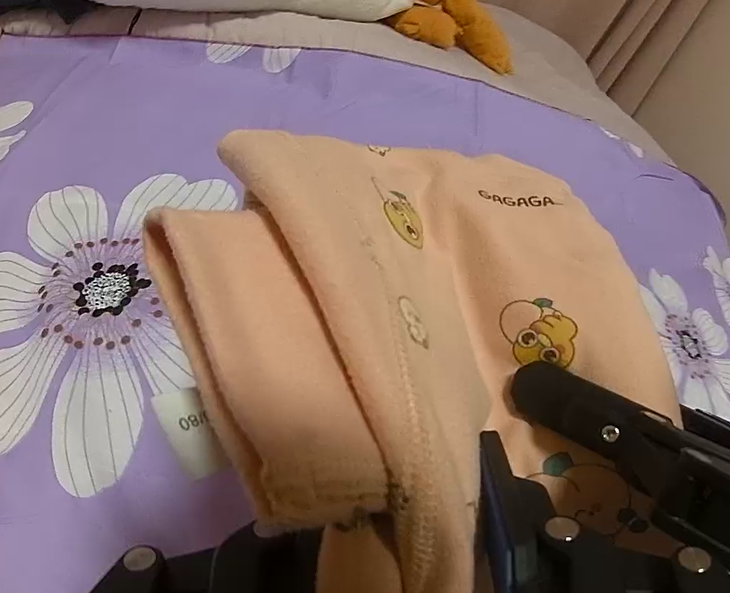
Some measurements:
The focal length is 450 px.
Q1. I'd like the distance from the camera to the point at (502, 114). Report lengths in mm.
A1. about 547 millimetres

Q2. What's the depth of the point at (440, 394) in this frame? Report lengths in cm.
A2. about 9.0 centimetres

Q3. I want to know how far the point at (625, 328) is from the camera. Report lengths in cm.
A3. about 13.1 centimetres

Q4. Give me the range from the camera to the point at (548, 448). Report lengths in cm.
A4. about 12.3 centimetres

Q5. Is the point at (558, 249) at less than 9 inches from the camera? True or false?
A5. true

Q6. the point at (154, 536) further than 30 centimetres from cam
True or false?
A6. false

